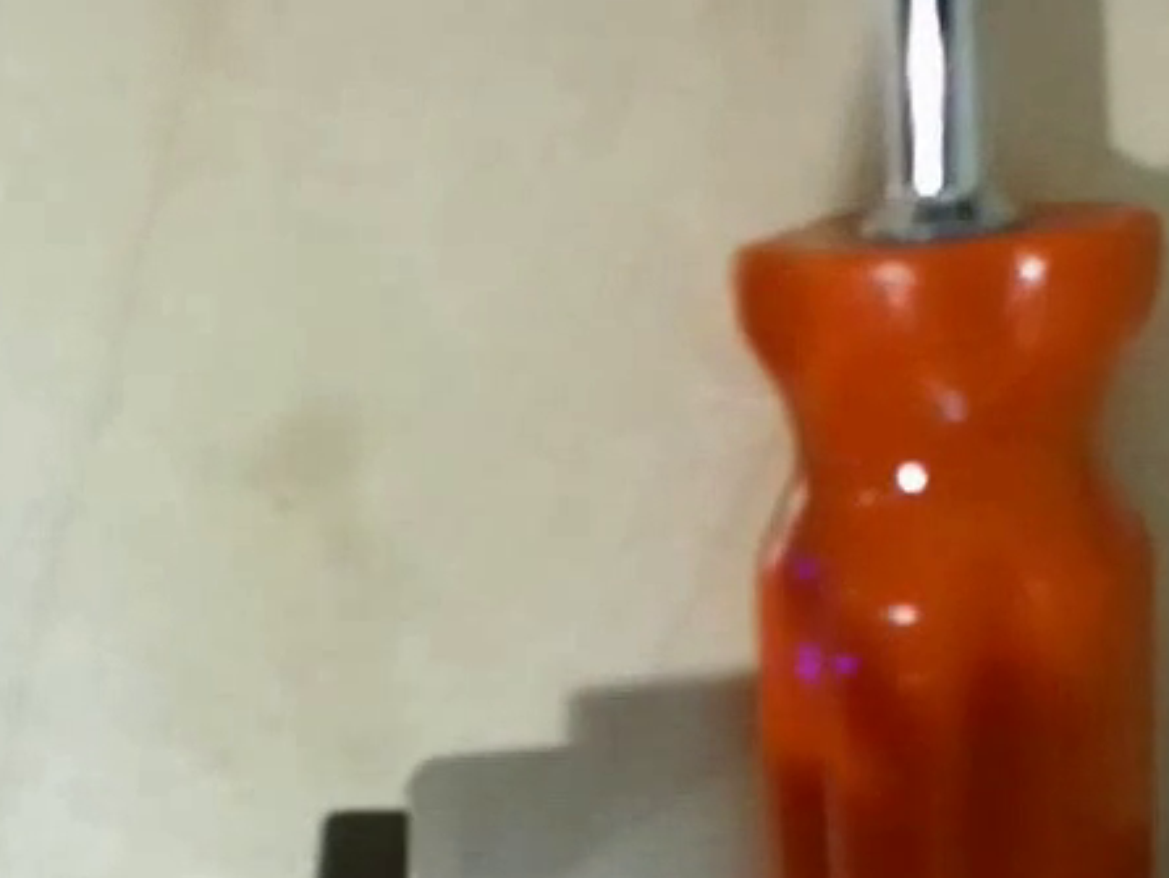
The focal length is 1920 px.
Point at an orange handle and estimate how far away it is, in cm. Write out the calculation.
Location: (963, 842)
Endpoints: (773, 536), (1145, 538)
Size in the image = sqrt((1145 - 773)^2 + (538 - 536)^2) = 372 px
Real size: about 2.6 cm
Depth = focal length * real size / size in the image = 1920 * 2.6 / 372 = 13.4 cm
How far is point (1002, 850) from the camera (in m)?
0.136
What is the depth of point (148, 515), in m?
0.157
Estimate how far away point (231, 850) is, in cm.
16.9
